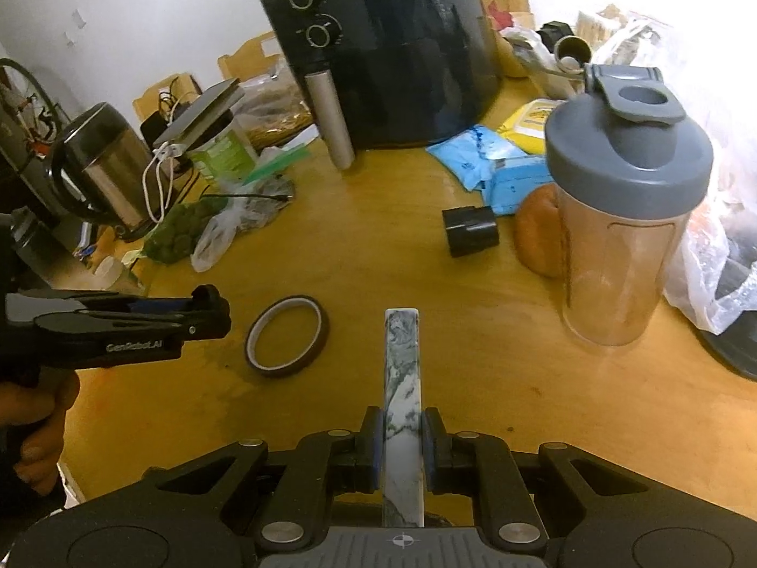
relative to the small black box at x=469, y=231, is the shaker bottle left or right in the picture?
Right.

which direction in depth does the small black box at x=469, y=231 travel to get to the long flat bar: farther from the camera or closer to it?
Closer.

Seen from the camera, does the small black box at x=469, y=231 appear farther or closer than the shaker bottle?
Farther.

